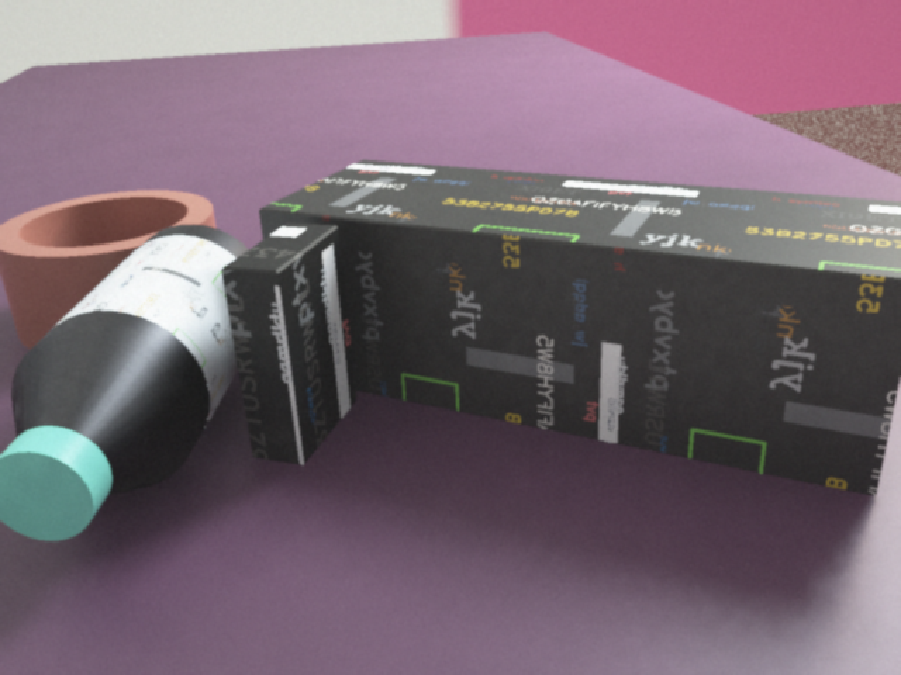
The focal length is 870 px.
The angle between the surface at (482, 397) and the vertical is 0°.
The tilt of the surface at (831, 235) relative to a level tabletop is 0°.
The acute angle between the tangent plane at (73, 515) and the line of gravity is 0°.
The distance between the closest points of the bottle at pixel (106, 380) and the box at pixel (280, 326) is 1.0 cm.
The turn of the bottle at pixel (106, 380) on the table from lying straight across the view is 88°.
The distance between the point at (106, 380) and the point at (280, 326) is 5.4 cm.
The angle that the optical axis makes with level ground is 26°.
